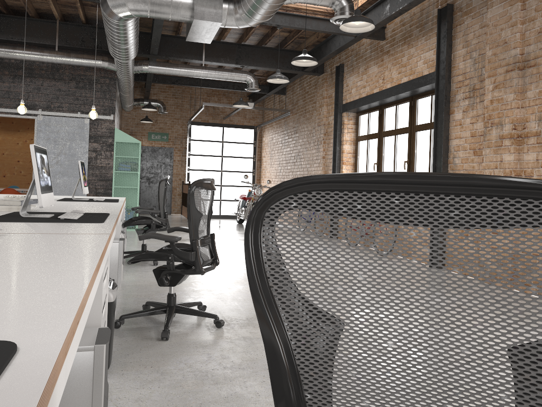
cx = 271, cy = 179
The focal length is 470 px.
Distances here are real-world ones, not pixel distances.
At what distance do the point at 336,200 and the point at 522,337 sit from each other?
334 cm

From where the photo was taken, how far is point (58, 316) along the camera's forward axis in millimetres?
962

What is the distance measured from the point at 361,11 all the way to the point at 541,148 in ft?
15.4

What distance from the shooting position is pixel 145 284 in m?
4.72

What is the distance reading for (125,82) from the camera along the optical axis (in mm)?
9855

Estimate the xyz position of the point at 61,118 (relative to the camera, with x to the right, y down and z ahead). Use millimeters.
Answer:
(-4122, -1195, 9231)

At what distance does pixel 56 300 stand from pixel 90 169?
8898 mm

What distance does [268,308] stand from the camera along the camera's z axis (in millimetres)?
791

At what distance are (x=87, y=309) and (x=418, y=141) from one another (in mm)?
6832

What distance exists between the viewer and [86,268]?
57.8 inches

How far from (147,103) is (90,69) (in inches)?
157

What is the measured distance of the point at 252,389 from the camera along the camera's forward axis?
94.8 inches

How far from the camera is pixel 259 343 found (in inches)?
123

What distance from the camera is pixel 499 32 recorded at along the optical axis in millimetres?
5399

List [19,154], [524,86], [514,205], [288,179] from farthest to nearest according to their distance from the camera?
[19,154] → [288,179] → [524,86] → [514,205]

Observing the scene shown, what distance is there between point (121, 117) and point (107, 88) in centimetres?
433

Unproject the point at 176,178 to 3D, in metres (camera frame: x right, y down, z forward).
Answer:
(-2.99, -0.03, 14.84)

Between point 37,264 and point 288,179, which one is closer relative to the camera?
point 37,264

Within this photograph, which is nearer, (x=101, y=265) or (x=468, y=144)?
(x=101, y=265)

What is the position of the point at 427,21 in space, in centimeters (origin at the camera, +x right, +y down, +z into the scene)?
(228, -230, 684)

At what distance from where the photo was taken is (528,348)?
0.66m

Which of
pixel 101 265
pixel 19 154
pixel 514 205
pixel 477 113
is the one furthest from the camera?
pixel 19 154

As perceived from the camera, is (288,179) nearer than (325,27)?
No
